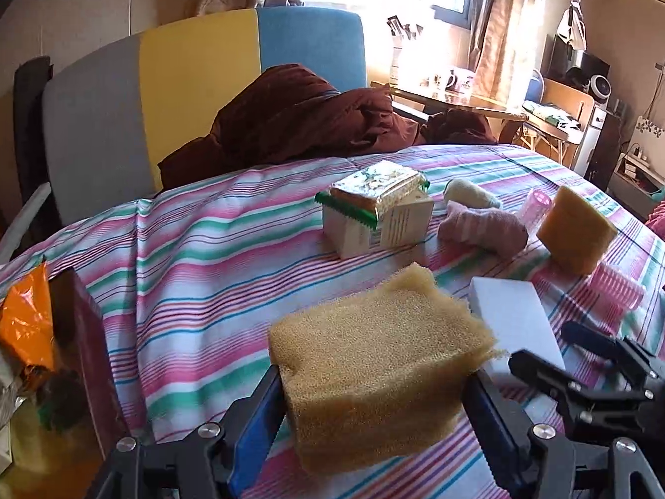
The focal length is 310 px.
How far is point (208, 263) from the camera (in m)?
0.251
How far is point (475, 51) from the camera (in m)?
1.228
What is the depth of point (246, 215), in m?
0.315
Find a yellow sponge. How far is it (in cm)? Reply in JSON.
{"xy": [374, 366], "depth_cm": 10.4}
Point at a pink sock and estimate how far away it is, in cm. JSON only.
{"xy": [494, 229], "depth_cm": 27.9}
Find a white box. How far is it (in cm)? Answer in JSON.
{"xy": [405, 224], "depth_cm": 29.0}
